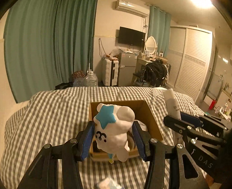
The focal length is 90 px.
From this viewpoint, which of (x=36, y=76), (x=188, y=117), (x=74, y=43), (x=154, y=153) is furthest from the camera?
(x=74, y=43)

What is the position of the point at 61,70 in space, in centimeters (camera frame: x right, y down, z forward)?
(-128.4, -58.4, 186.2)

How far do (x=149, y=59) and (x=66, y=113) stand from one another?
7.553ft

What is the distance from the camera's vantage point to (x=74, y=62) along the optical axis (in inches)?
77.59

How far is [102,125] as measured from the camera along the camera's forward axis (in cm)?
9.4

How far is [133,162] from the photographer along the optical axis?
0.249m

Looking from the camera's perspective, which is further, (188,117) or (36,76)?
(36,76)

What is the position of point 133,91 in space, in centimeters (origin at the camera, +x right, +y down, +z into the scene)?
(10.5, -1.8, 55.2)

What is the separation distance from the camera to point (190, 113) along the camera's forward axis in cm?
41.0

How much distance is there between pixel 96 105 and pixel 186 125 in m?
0.286

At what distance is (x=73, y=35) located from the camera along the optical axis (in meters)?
1.615

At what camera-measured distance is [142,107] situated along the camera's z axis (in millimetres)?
373

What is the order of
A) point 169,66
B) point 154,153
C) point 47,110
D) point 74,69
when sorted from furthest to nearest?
point 169,66 > point 74,69 > point 47,110 > point 154,153

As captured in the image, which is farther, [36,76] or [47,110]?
[36,76]

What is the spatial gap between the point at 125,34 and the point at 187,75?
6.218 ft

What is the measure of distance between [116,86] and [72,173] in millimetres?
2103

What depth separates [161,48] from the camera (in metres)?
2.322

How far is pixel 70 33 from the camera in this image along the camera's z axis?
1.553m

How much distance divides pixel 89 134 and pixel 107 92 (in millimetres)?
444

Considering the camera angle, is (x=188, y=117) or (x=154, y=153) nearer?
(x=154, y=153)

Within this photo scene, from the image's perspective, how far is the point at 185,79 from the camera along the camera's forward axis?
197.6 cm

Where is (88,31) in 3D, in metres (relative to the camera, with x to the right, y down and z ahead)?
(-0.609, -1.451, 1.701)

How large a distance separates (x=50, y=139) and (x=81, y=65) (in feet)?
7.093
